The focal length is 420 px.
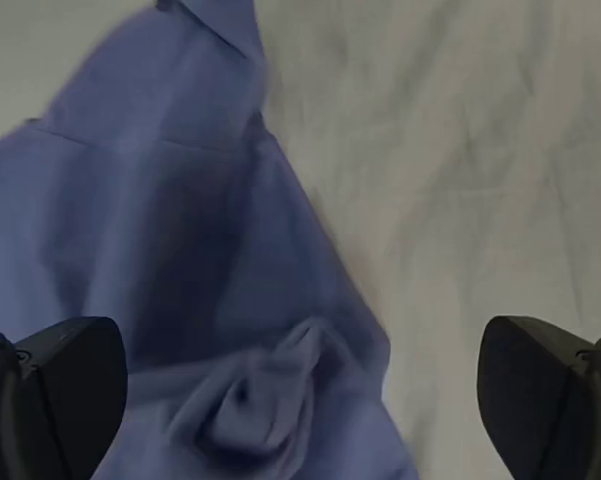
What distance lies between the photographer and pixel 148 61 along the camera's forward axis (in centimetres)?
24.0

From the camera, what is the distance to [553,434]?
0.246 ft

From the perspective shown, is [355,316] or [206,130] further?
[206,130]

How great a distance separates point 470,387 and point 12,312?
250mm

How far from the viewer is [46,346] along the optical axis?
0.082 metres

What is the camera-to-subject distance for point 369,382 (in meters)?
0.174

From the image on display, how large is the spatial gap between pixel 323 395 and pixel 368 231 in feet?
0.255

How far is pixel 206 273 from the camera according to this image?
0.684ft

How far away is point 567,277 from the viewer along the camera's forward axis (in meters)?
0.176

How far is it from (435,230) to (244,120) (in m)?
0.118

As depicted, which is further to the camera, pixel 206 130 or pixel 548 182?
pixel 206 130

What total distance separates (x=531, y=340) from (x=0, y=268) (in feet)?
0.910

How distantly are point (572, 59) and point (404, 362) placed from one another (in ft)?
0.697

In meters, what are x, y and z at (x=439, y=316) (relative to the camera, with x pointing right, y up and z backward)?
(0.061, -0.036, -0.180)

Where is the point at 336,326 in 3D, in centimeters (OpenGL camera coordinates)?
(1.5, -3.8, -18.2)

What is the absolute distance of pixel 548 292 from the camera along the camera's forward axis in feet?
0.576

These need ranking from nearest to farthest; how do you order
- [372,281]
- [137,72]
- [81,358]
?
1. [81,358]
2. [372,281]
3. [137,72]

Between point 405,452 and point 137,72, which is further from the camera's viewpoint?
point 137,72

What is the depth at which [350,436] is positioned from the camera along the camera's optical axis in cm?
17.3

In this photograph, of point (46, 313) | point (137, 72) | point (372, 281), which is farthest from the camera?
point (137, 72)

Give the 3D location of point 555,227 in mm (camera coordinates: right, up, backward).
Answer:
(126, 0, -184)

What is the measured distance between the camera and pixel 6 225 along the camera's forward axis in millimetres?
229
